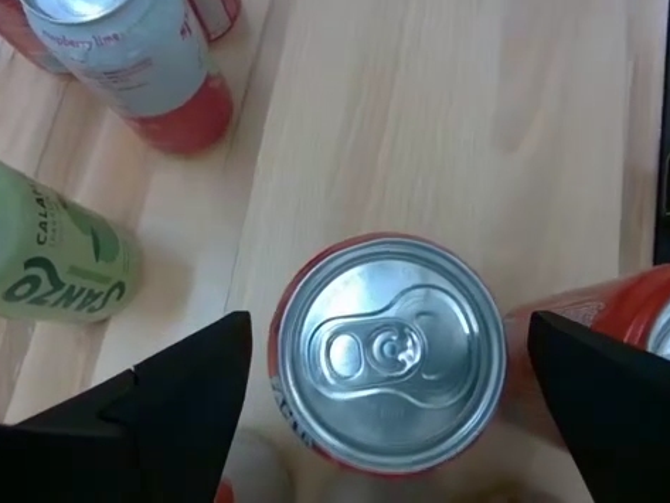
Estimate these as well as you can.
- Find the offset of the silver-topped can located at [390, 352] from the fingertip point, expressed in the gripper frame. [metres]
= 0.001 to the left, then 0.001 down, then 0.006 back
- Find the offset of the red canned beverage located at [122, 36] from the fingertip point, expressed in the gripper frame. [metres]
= 0.108 to the left, then 0.077 up, then 0.119 forward
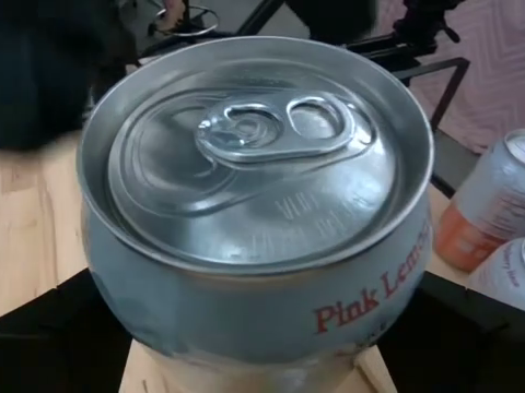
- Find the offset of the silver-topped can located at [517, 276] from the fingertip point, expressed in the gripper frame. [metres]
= 0.166 to the right, then 0.056 down, then 0.081 forward
